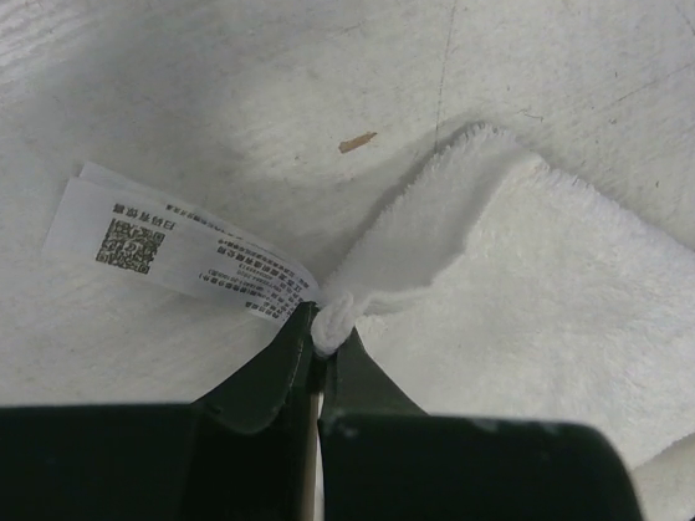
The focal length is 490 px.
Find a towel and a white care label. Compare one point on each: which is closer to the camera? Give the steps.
Towel: pixel (507, 294), depth ≈ 18.7 cm
White care label: pixel (112, 220), depth ≈ 13.2 cm
Depths: 13.2 < 18.7
Closer to the camera: white care label
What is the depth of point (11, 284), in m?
0.131
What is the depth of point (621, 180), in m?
0.193
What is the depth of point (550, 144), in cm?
17.2
